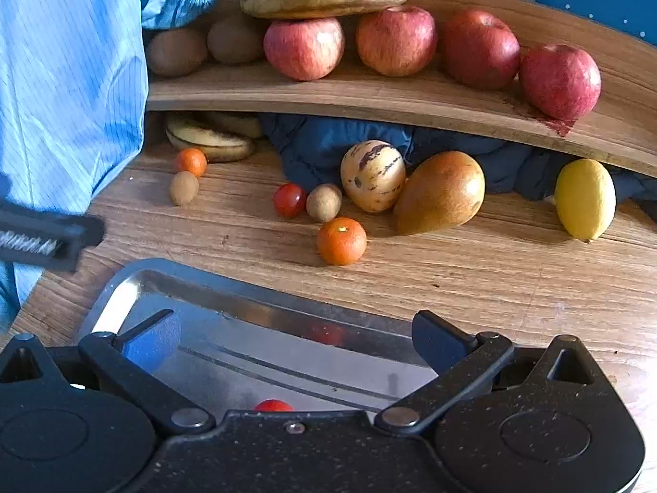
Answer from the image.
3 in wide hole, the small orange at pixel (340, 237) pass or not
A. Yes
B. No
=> A.
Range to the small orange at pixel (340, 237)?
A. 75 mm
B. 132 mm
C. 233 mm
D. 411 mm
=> C.
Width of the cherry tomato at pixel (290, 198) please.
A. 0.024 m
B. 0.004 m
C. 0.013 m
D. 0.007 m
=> A.
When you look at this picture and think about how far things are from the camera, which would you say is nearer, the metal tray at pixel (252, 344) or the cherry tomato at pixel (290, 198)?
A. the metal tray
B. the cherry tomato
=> A.
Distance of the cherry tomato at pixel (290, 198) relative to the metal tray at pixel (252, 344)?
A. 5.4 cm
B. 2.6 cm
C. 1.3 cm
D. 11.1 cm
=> D.
